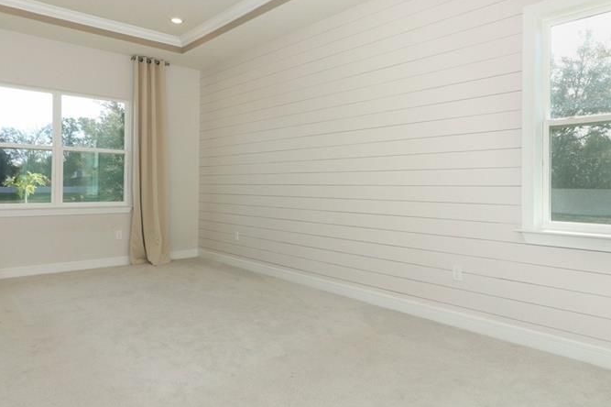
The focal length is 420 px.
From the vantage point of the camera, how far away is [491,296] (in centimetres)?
307

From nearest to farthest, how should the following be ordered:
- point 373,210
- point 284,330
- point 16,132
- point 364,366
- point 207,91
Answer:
point 364,366, point 284,330, point 373,210, point 16,132, point 207,91

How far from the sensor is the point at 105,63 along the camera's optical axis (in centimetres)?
550

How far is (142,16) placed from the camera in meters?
4.71

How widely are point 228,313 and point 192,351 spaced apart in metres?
0.82

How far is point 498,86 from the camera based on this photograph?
9.72 ft

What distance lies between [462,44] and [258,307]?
272 cm

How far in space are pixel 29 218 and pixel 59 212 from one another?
312mm

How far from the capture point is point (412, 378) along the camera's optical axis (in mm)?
2399

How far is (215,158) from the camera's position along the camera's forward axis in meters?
6.12

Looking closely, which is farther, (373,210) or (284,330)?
(373,210)

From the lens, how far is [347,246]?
4.16 m

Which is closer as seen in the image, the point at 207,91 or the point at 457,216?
the point at 457,216

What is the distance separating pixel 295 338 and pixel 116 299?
196cm

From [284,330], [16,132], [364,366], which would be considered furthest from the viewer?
[16,132]

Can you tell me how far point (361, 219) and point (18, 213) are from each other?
156 inches

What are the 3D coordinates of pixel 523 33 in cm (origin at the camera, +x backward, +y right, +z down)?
(-281, 147, -115)

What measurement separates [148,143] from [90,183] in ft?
2.96

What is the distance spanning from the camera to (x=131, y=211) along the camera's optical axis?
578 cm

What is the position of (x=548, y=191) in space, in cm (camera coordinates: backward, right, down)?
(-284, 163, -9)

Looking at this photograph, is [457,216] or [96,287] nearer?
[457,216]

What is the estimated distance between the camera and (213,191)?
6.15 m

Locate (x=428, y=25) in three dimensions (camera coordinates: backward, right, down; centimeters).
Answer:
(-337, 99, -145)
